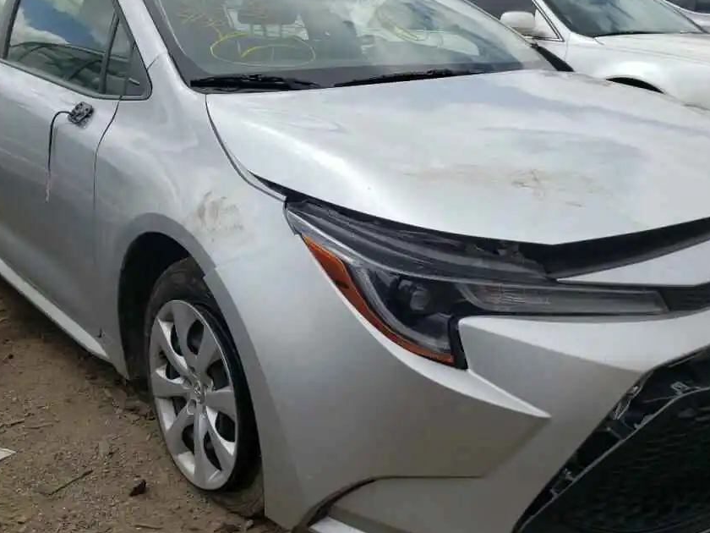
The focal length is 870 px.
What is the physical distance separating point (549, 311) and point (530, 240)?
0.48ft

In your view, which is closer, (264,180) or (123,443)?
(264,180)

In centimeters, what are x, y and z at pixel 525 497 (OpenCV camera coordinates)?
(34, 46, 174)

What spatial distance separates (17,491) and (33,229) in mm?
945

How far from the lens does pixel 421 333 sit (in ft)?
5.70

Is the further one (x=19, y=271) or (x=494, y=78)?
(x=19, y=271)

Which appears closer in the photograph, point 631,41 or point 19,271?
point 19,271

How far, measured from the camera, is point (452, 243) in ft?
5.79

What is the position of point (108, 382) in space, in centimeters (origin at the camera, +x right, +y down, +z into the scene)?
(-90, 42, 325)

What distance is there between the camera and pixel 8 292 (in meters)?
4.20

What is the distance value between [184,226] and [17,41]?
1.68 m

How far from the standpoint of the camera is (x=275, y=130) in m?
2.13

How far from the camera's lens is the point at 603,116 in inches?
94.7

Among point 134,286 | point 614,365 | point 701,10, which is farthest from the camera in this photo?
point 701,10

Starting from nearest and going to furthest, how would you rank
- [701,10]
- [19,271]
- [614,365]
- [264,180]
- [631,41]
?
[614,365]
[264,180]
[19,271]
[631,41]
[701,10]

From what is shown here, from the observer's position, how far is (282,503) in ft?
6.62

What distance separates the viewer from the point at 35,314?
12.8ft

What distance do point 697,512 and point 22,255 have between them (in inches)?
97.3

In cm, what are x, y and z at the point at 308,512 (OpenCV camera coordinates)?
(-10, 54, 195)

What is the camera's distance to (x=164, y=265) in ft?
8.14

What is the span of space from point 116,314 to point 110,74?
2.41ft

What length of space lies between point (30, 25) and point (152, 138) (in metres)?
1.30

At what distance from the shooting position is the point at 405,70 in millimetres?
2737
